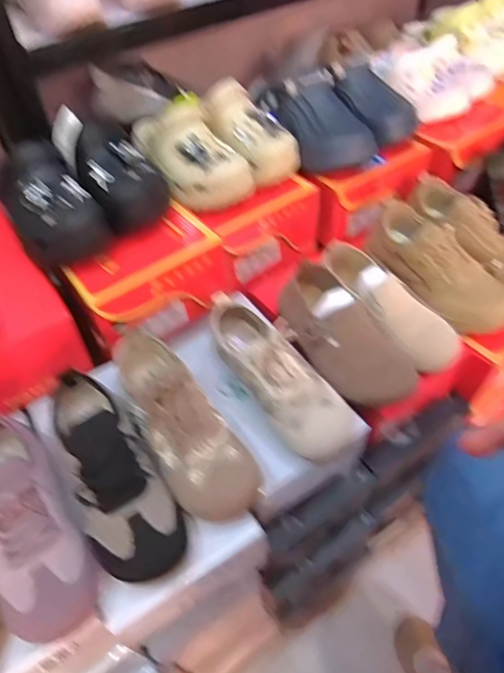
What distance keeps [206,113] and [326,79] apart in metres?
0.196

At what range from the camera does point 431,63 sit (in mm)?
758

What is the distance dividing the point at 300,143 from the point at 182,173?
0.672ft

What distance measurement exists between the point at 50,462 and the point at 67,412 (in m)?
0.057

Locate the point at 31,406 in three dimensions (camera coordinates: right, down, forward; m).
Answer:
(-0.264, 0.083, 0.522)

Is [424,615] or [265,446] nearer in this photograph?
[265,446]

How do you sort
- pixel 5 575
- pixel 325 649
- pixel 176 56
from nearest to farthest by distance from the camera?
pixel 5 575, pixel 325 649, pixel 176 56

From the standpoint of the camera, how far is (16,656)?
38.0 cm

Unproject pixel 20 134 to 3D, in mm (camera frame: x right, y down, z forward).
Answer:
(-356, -311, 663)

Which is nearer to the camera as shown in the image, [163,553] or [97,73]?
[163,553]

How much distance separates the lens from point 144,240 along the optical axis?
0.547m

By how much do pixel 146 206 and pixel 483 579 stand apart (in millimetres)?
547

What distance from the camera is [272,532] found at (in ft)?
1.843

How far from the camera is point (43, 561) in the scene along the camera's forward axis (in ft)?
1.217

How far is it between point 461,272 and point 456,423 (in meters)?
0.208

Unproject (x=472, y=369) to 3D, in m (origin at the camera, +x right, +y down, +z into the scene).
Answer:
(0.301, 0.045, 0.640)

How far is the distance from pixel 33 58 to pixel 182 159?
0.872 feet

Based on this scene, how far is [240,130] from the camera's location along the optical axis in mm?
627

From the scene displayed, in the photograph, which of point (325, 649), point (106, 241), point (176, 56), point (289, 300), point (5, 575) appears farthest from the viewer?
point (176, 56)

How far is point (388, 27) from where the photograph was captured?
3.520 feet

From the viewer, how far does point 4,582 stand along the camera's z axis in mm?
367

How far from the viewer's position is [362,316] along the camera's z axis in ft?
1.869

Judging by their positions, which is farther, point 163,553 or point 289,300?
point 289,300
